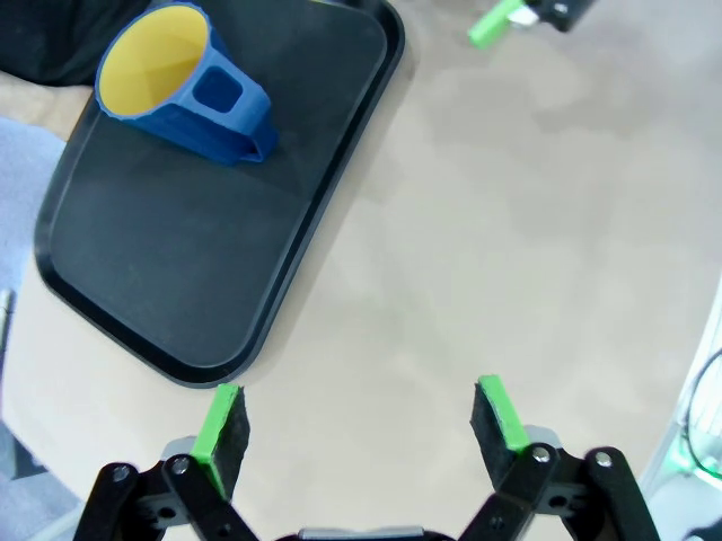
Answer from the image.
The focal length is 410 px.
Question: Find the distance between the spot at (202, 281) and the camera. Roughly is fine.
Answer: 29 cm.

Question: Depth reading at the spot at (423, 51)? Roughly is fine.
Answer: 28 cm.

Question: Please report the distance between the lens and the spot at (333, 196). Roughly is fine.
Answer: 29 cm.

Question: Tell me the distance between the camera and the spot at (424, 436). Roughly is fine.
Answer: 27 cm.

